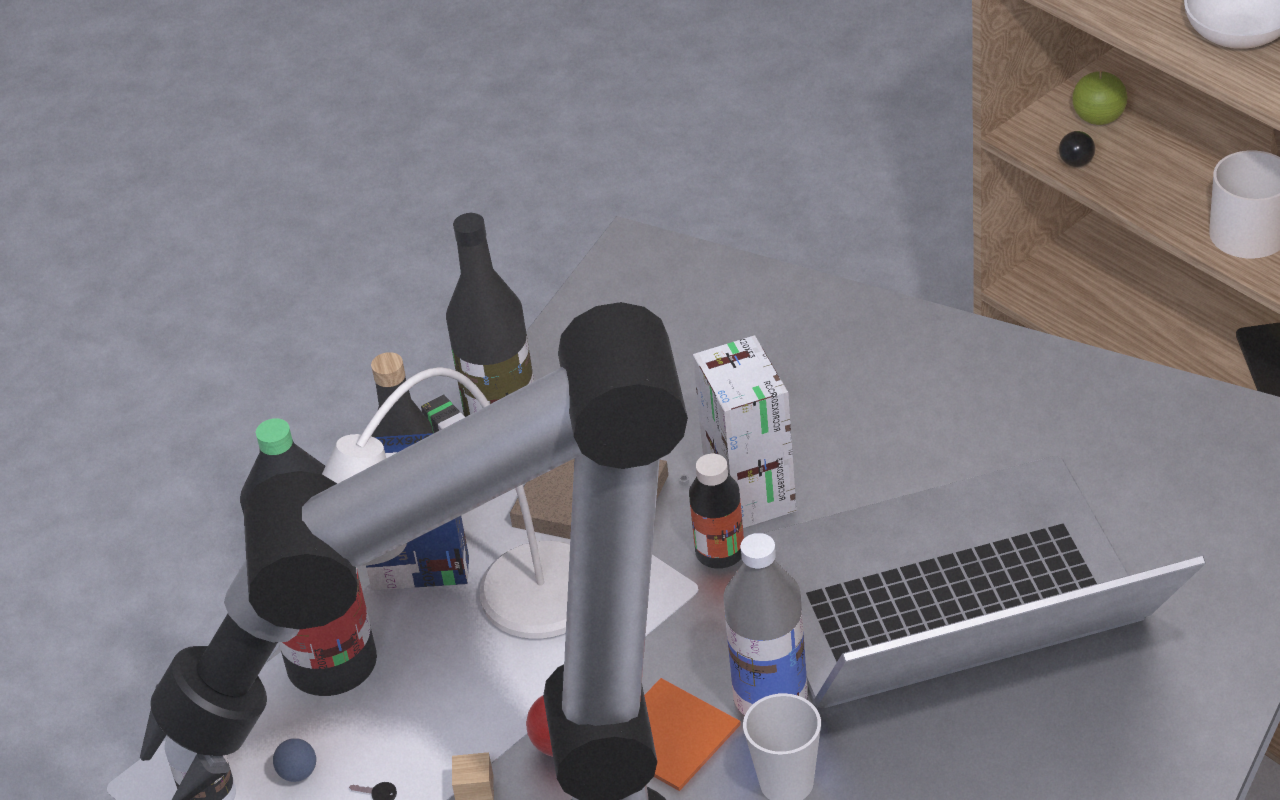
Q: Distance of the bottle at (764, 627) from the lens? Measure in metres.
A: Roughly 2.39 m.
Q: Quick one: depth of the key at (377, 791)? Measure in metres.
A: Around 2.47 m.
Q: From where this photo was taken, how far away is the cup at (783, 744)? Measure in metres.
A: Roughly 2.45 m from the viewpoint.
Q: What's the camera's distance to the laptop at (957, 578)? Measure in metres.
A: 2.59 m or so.
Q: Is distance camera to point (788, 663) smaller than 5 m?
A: Yes
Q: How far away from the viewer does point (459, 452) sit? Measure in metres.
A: It's about 2.04 m away.
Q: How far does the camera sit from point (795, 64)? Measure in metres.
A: Its depth is about 4.62 m.
